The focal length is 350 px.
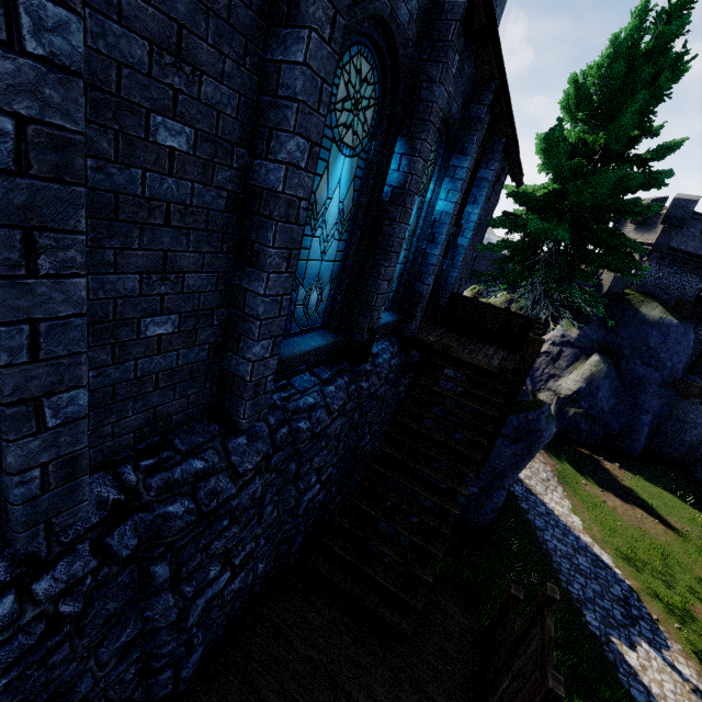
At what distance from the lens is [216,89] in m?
2.71

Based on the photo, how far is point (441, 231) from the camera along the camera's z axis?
829 cm

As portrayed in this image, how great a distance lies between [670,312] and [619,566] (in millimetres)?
19953

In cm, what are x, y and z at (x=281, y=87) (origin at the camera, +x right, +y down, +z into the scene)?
(-58, -221, 294)

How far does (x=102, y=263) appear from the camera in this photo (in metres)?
2.49

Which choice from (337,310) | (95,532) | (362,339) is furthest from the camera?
(362,339)

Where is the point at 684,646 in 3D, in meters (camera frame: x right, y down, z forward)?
(11.52, 10.20, 12.11)

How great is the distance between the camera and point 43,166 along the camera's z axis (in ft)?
5.54

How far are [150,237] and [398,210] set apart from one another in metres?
4.01

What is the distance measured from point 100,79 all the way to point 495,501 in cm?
1485

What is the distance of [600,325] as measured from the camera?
26.6 metres

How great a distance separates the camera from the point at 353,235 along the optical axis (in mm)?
5461

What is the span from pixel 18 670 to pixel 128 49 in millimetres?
4179

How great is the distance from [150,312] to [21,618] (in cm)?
230

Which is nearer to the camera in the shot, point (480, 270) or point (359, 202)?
point (359, 202)

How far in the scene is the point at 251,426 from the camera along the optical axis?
4340 millimetres

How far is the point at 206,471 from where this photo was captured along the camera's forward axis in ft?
12.0

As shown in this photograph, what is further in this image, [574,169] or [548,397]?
[548,397]

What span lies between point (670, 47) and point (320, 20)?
525 inches

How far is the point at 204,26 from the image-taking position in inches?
97.3

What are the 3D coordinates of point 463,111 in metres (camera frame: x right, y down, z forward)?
(2.38, -5.07, 7.43)

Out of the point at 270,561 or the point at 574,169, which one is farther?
the point at 574,169

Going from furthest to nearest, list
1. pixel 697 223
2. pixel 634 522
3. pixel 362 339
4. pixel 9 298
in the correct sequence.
pixel 697 223, pixel 634 522, pixel 362 339, pixel 9 298
